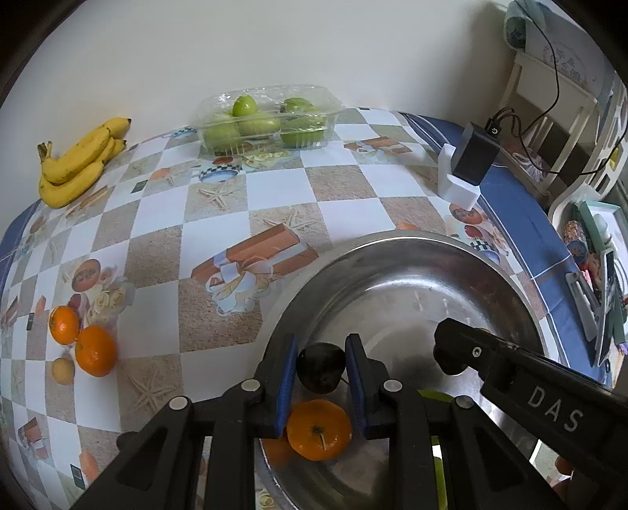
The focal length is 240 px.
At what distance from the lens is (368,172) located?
263 millimetres

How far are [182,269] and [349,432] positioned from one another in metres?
0.17

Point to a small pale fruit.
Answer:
(63,370)

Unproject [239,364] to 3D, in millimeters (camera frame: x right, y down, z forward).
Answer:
(-53, 60, 150)

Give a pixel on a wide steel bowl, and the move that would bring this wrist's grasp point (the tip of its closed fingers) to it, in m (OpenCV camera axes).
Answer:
(393,243), offset (0.055, -0.059, 0.040)

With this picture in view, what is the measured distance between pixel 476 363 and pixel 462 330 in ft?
0.08

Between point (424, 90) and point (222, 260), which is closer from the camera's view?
point (222, 260)

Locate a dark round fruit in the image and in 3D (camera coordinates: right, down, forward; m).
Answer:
[321, 367], at (0.002, 0.046, 0.115)

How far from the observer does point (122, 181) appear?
0.792ft

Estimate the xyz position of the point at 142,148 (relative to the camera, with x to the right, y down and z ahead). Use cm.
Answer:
(-30.0, -21.8, 28.7)

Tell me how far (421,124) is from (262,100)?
29.4 cm

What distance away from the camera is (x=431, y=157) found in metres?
0.30

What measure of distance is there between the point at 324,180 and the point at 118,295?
0.24 m

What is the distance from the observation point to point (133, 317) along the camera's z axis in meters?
0.16

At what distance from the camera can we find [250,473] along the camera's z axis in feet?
0.15

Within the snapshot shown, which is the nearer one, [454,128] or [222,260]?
[222,260]

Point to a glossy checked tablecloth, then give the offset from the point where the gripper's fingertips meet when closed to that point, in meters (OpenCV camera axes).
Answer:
(345, 184), offset (0.030, -0.133, 0.116)

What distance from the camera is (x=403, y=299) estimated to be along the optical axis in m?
0.18

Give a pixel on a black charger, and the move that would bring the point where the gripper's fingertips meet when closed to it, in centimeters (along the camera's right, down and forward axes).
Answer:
[475, 157], offset (17.4, -16.6, 7.1)

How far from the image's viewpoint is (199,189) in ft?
0.75

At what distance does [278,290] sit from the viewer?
0.587ft

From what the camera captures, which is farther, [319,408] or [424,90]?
[424,90]
